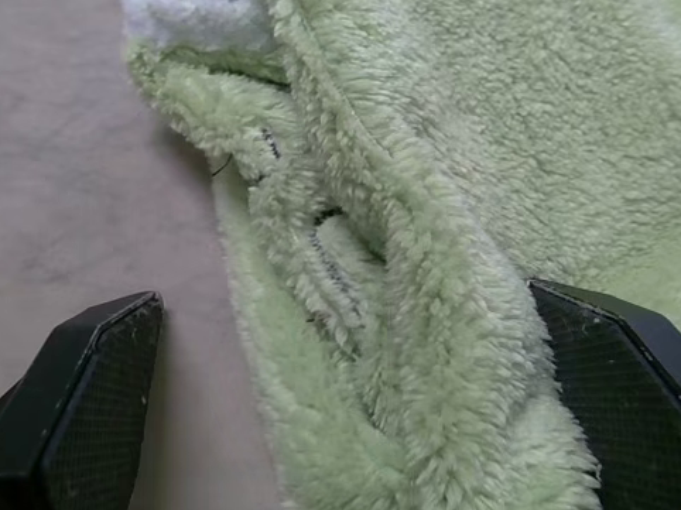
* **viewer distance to pixel (12, 233):** 103 millimetres
* **Euclidean distance pixel (409, 235) to pixel (0, 252):** 77 millimetres
* **pixel (294, 194) z-depth:** 92 millimetres
* **pixel (294, 194) to pixel (668, 349) straight line:** 57 millimetres
* **pixel (0, 252) z distance from camera:** 101 millimetres
* **depth reading for pixel (485, 486):** 74 millimetres
* **camera-to-pixel (409, 235) distance:** 82 millimetres
